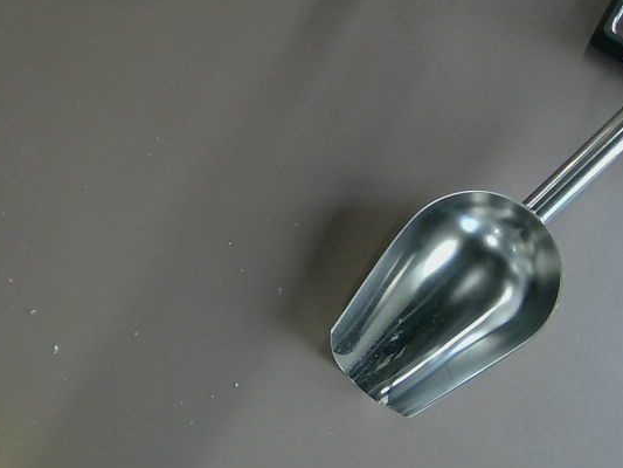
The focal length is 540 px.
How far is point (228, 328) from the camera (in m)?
0.339
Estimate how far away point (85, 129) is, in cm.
34.9
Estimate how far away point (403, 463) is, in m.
0.335
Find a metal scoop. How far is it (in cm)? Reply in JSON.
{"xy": [462, 289], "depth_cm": 33.1}
